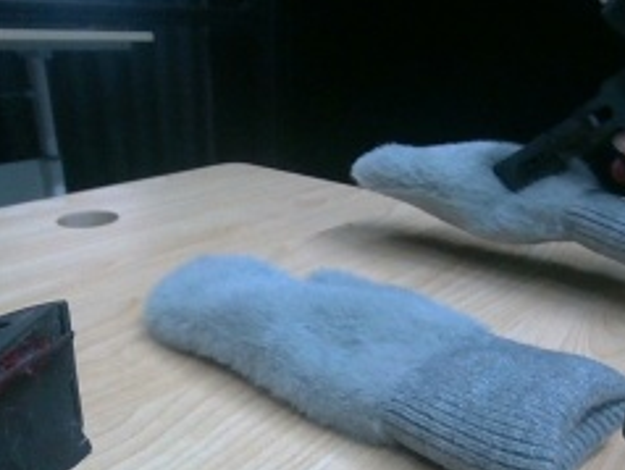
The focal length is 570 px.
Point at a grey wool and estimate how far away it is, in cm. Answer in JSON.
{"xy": [382, 363], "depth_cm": 23.1}
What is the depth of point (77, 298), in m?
0.337
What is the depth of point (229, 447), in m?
0.219
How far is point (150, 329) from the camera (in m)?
0.293
